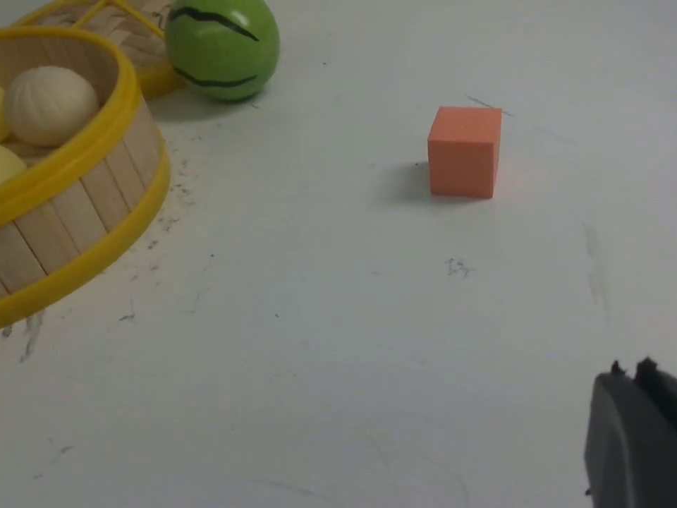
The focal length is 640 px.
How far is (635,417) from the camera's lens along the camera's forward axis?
0.297 feet

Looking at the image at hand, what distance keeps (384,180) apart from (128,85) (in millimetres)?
147

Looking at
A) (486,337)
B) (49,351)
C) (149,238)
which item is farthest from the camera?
(149,238)

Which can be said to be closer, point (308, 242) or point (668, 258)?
point (668, 258)

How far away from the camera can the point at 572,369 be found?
247 millimetres

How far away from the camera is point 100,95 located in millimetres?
425

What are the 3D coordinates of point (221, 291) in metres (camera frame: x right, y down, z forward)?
(-0.057, 0.018, 0.318)

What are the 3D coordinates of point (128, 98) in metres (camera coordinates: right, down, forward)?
(-0.110, -0.082, 0.348)

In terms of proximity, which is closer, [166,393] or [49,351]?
[166,393]

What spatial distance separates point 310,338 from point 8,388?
13.8 cm

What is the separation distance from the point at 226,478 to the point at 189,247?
142mm

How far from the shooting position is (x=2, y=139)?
40.4 centimetres

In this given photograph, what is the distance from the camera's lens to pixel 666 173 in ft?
1.045

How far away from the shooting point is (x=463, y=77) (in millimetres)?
422

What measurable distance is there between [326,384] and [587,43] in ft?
1.004

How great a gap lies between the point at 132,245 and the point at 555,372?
9.08 inches

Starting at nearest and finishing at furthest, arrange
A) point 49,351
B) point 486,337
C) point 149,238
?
1. point 486,337
2. point 49,351
3. point 149,238

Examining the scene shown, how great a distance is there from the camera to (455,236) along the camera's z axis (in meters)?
0.314

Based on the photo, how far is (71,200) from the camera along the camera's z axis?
0.316 meters

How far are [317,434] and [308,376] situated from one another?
29mm

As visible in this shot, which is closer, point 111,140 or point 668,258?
point 668,258

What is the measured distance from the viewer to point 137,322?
12.33 inches

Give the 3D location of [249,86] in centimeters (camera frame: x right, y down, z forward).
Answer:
(-5.8, -11.0, 42.8)
